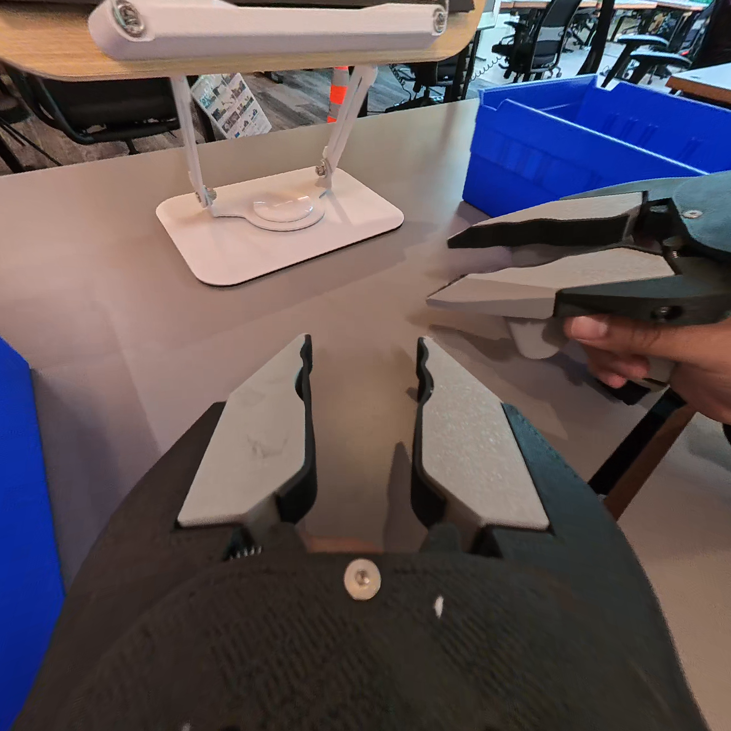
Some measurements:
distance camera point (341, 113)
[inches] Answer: 11.6 in
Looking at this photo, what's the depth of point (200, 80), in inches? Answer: 65.0 in
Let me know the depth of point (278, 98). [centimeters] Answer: 304.4 cm
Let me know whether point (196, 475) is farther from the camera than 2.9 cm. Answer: yes
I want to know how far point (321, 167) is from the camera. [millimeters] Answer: 346 mm
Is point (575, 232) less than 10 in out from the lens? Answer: yes
